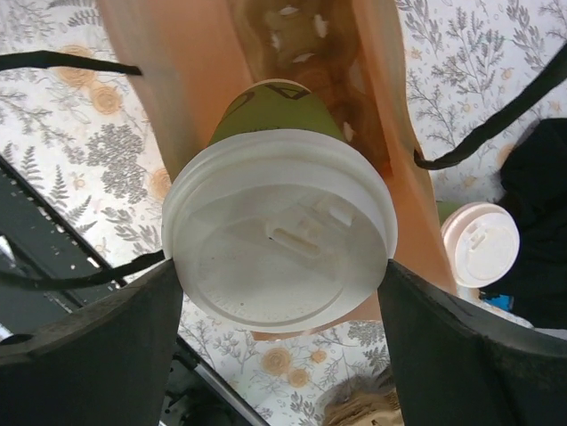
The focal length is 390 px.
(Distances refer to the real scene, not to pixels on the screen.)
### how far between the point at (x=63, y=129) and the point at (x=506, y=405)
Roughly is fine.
My estimate is 17 in.

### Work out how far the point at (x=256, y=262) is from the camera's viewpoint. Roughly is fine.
Estimated at 5 in.

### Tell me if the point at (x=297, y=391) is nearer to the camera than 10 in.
no

